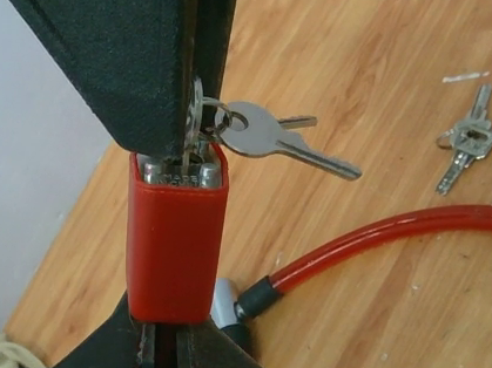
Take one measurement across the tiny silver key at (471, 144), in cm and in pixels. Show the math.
True size ≈ 2.3 cm
Endpoints: (452, 129), (485, 155)
Size in the image = √((485 - 452)² + (155 - 129)²) = 42 px
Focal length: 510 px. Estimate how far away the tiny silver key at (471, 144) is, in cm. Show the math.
Distance from the camera = focal length × true size / size in the image = 510 × 2.3 / 42 = 27.9 cm
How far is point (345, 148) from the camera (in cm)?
34.4
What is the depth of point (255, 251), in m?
0.36
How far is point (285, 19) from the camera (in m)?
0.47
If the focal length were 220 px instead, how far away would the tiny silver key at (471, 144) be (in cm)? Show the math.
Distance from the camera = focal length × true size / size in the image = 220 × 2.3 / 42 = 12.0 cm
